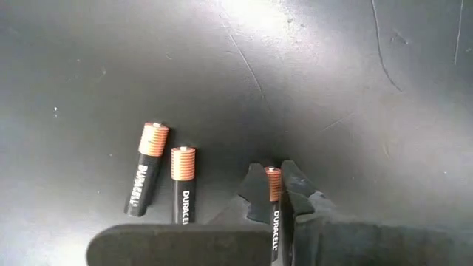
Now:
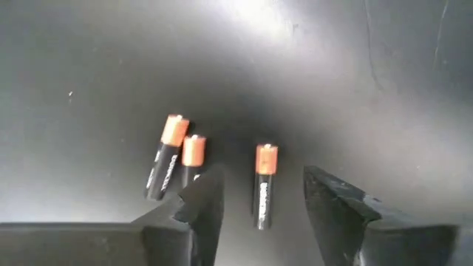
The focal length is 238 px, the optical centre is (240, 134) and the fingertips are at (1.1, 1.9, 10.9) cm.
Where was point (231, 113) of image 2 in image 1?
[222, 120]
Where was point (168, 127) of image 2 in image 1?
[146, 136]
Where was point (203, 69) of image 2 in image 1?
[189, 74]
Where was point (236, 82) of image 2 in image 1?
[226, 86]
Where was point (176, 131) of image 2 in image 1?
[154, 140]
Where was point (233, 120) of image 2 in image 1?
[224, 128]
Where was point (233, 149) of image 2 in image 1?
[226, 160]
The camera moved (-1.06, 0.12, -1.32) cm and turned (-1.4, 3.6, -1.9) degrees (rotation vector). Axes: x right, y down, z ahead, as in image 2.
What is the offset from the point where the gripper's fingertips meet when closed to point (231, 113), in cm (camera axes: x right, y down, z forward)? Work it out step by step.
Same point in image 1: (222, 120)
Lens distortion: small
With the camera's turn undone = (222, 120) rotated by (1.4, -3.6, 1.9) degrees = (207, 113)
Disparity in x = 207 - 231 = -24 px
Pixels from centre = 207 - 240 = -33 px
Depth = (focal length * move right - pixels from centre * move ahead) / disparity = (238 * (-1.06) - (-33) * (-1.32)) / (-24) = (-252.28 - 43.56) / (-24) = -295.84 / (-24) = 12.3 cm
Right of the camera = (x - centre x) * depth / focal length = (231 - 240) * 12.3 / 238 = -0.5 cm
Down from the camera = (y - centre y) * depth / focal length = (113 - 134) * 12.3 / 238 = -1.1 cm
Offset = (right, down, depth) - fingertips = (-0.5, -1.1, 12.3) - (1.1, 1.9, 10.9) = (-1.6, -3.0, 1.4) cm
Is that point where the fingertips would close? no
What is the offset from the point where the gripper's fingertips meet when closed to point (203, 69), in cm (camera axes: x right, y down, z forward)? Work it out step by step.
Same point in image 1: (189, 74)
Lens distortion: small
With the camera's turn undone = (189, 74) rotated by (1.4, -3.6, 1.9) degrees = (175, 65)
Disparity in x = 175 - 203 = -28 px
Pixels from centre = 175 - 240 = -65 px
Depth = (focal length * move right - pixels from centre * move ahead) / disparity = (238 * (-1.06) - (-65) * (-1.32)) / (-28) = (-252.28 - 85.8) / (-28) = -338.08 / (-28) = 12.1 cm
Right of the camera = (x - centre x) * depth / focal length = (203 - 240) * 12.1 / 238 = -1.9 cm
Down from the camera = (y - centre y) * depth / focal length = (69 - 134) * 12.1 / 238 = -3.3 cm
Offset = (right, down, depth) - fingertips = (-1.9, -3.3, 12.1) - (1.1, 1.9, 10.9) = (-3.0, -5.2, 1.2) cm
Is that point where the fingertips would close? no
